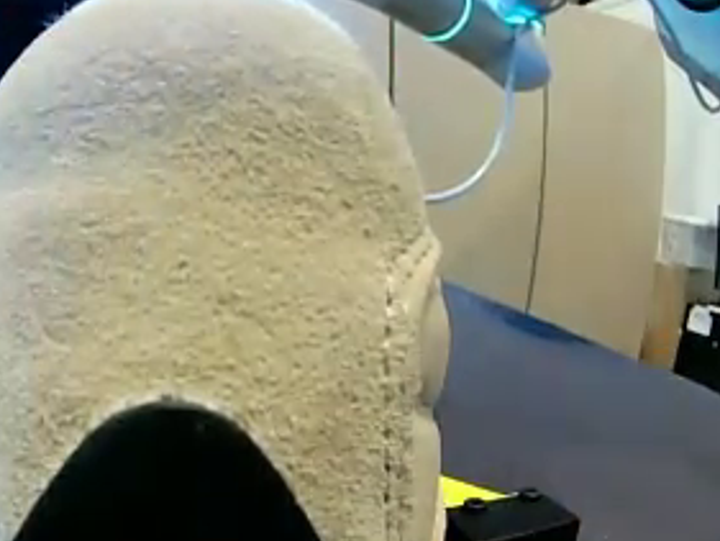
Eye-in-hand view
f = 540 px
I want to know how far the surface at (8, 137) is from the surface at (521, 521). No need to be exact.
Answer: roughly 91 millimetres
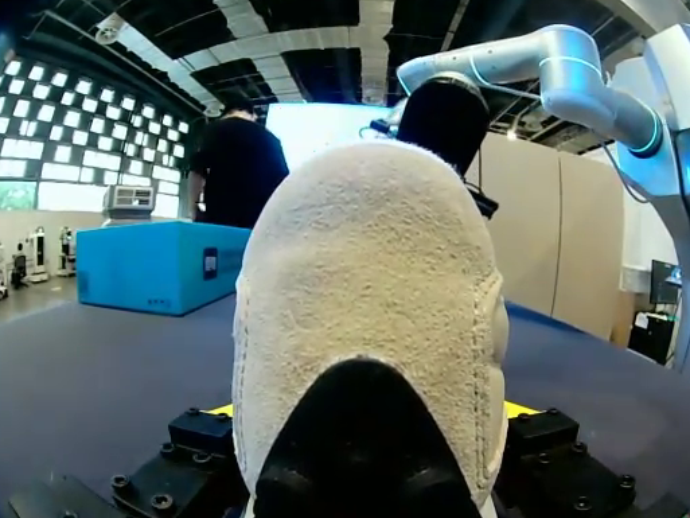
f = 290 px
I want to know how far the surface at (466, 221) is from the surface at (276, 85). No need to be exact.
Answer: roughly 6321 millimetres
